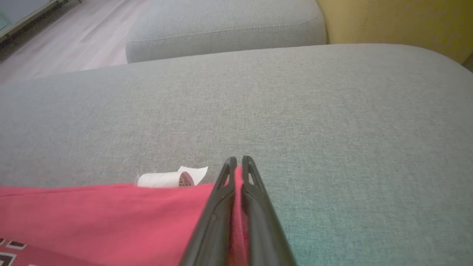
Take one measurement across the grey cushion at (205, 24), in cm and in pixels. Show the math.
Real size ≈ 51.8 cm
Edge pixels: (129, 32), (321, 14)
Apparent size = √((321 - 129)² + (32 - 14)²) = 193 px
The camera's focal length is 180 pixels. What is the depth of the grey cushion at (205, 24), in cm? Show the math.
Depth = focal length · real size / apparent size = 180 · 51.8 / 193 = 48.3 cm
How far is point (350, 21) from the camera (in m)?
0.392
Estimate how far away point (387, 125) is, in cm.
18.6
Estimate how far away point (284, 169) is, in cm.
16.7
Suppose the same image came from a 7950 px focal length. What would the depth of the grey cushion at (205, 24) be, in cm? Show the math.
Depth = focal length · real size / apparent size = 7950 · 51.8 / 193 = 2133.7 cm
